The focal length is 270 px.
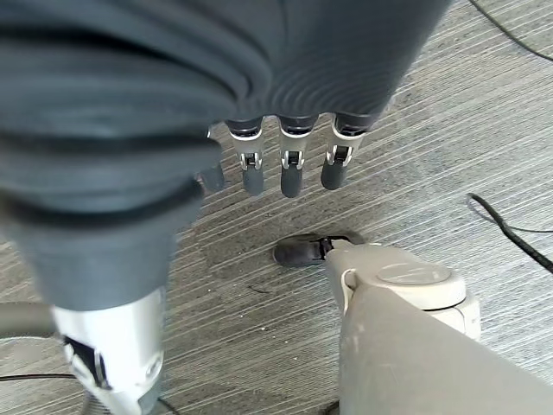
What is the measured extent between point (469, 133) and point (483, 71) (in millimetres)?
116

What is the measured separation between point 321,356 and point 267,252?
25.5 cm

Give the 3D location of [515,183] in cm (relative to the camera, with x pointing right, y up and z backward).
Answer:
(47.8, 7.4, -51.7)

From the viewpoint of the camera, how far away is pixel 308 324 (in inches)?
23.28

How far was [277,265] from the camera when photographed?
58.9 centimetres

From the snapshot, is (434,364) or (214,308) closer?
(434,364)

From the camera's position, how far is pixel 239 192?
1.916 ft

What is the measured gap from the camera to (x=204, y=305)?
61.6 cm

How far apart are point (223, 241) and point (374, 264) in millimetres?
372

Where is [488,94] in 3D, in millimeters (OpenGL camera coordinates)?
(422, 240, -510)

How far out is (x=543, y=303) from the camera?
528 mm

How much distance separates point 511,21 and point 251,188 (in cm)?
65.6

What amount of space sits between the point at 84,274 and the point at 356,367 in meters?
0.164

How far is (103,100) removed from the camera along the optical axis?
0.039 meters

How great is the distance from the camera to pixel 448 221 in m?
0.539

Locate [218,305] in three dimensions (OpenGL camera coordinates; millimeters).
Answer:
(-101, -187, -612)

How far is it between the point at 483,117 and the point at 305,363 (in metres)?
0.608

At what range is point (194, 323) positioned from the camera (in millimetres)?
623

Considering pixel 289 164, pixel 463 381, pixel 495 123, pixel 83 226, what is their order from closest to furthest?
1. pixel 83 226
2. pixel 463 381
3. pixel 289 164
4. pixel 495 123

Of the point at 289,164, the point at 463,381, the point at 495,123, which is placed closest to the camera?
the point at 463,381

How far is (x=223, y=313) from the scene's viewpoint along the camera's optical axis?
2.010 ft

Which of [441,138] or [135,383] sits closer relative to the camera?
[135,383]

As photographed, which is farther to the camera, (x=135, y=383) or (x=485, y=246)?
(x=485, y=246)
